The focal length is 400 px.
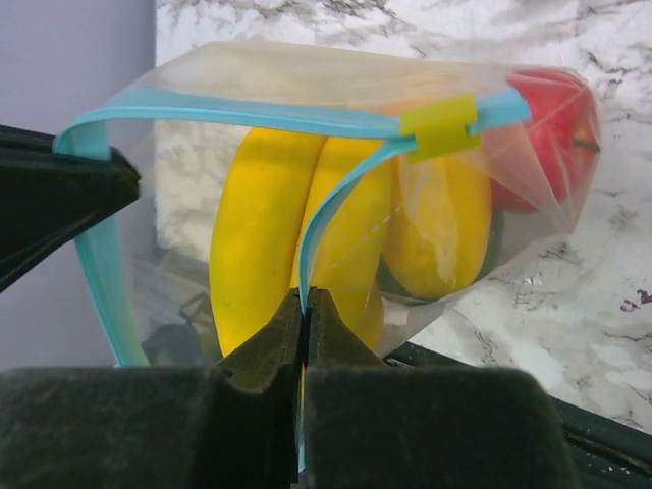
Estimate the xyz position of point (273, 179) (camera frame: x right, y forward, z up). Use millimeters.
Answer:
(-22, 159, 27)

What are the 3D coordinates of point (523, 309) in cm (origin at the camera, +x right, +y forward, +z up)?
(15.1, 31.0, -4.8)

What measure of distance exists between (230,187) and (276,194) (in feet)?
0.063

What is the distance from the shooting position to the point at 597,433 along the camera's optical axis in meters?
0.290

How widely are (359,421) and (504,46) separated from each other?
333 mm

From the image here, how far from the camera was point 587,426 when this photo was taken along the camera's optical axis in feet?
0.965

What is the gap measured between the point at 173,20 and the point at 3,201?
51.9 centimetres

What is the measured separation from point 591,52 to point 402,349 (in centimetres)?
27.5

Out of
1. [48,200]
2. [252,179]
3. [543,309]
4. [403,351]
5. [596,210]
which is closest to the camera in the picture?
[48,200]

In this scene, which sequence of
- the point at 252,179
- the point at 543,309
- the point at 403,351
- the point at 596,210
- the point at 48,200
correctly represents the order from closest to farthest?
the point at 48,200
the point at 252,179
the point at 596,210
the point at 543,309
the point at 403,351

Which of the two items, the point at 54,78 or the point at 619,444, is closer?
the point at 619,444

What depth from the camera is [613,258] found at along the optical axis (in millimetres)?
269

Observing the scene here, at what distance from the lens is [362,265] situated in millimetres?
168

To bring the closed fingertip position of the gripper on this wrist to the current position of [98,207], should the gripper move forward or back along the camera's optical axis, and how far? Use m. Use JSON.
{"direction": "back", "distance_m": 0.032}

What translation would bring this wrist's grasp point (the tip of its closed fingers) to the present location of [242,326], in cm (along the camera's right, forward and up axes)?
(-3.1, 2.0, -1.4)

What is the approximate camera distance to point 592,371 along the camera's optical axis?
0.940 feet

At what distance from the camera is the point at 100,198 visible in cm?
11.5

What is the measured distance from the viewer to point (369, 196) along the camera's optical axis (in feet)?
0.528

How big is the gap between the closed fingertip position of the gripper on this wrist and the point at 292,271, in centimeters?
2.1

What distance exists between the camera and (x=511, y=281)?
0.311 metres

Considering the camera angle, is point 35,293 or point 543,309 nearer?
point 543,309

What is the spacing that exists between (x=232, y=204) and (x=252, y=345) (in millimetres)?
83

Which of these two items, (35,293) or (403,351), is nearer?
(403,351)

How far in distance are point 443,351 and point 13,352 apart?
570 millimetres

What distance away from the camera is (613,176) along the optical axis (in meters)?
0.263

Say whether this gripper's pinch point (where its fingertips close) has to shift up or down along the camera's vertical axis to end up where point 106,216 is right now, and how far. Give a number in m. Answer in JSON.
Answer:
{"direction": "up", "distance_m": 0.029}

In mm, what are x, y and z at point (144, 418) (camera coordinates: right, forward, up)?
(-14, 31, -13)
